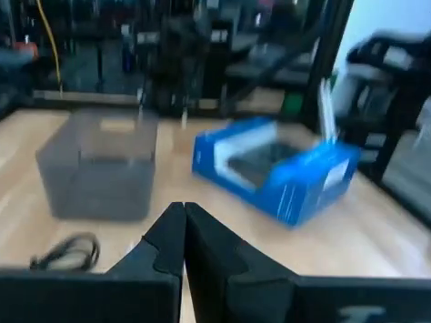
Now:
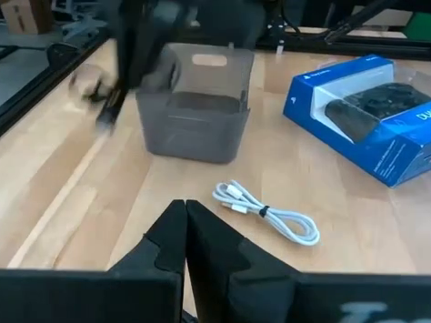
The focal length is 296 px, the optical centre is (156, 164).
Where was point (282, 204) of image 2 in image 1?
hidden
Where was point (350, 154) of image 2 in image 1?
[254, 199]
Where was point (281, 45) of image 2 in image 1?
[185, 112]
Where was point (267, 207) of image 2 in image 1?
hidden
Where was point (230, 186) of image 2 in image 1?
hidden
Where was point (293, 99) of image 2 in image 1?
[199, 154]
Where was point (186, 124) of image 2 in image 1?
[93, 181]
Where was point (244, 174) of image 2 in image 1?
hidden
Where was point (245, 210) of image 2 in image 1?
hidden
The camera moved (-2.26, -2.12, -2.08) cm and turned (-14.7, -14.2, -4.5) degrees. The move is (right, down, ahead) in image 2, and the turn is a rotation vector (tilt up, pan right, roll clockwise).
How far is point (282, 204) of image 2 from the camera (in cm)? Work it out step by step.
Match in image 1: hidden, so can't triangulate
Depth ≈ 33.8 cm
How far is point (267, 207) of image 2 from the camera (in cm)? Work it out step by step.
Match in image 1: hidden, so can't triangulate
Depth ≈ 31.4 cm
